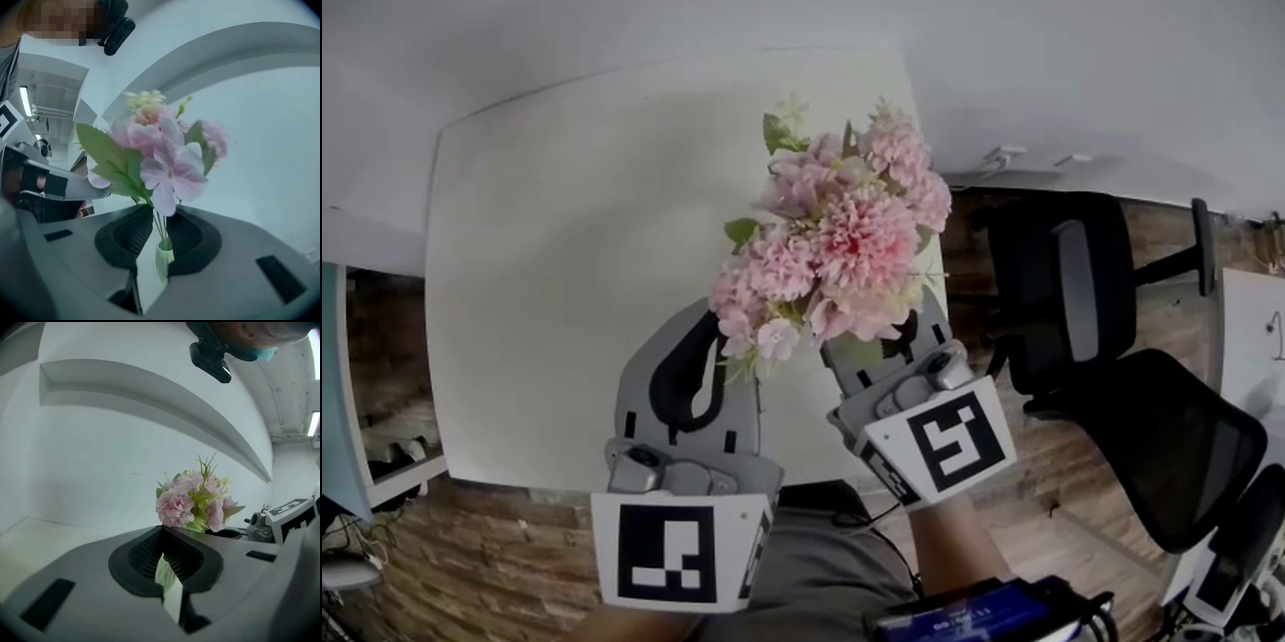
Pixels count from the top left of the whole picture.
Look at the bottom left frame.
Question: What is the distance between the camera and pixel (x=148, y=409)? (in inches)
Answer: 16.3

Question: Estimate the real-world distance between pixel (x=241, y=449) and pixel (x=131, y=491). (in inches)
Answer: 46.5

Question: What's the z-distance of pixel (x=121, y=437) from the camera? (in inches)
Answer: 15.1

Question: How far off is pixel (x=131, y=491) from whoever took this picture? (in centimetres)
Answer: 42.7

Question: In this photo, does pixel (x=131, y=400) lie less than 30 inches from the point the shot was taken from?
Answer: Yep.

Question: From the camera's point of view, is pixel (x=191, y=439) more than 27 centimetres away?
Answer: Yep.

